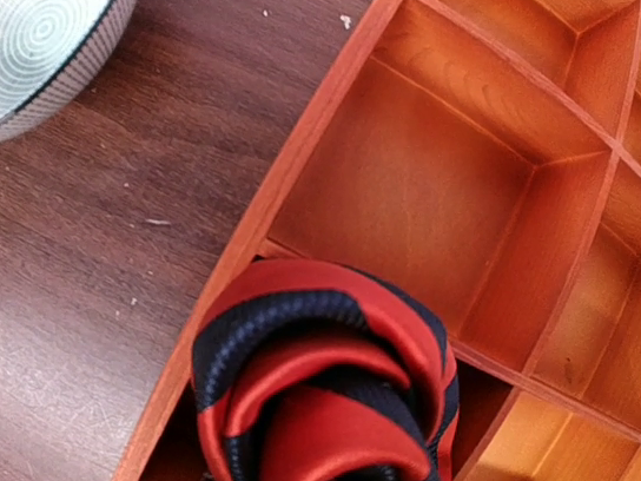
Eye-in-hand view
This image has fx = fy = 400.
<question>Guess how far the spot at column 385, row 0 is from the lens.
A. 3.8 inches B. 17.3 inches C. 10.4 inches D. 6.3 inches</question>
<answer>A</answer>
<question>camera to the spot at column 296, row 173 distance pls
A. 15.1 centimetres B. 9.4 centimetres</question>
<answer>B</answer>
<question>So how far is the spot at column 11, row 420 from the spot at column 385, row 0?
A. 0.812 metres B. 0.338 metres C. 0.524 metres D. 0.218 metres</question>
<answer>D</answer>
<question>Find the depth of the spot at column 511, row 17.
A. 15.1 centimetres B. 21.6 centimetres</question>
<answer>A</answer>
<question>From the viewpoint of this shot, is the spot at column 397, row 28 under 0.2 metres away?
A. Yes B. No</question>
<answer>A</answer>
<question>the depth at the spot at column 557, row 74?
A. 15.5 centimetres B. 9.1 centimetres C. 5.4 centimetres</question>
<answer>A</answer>
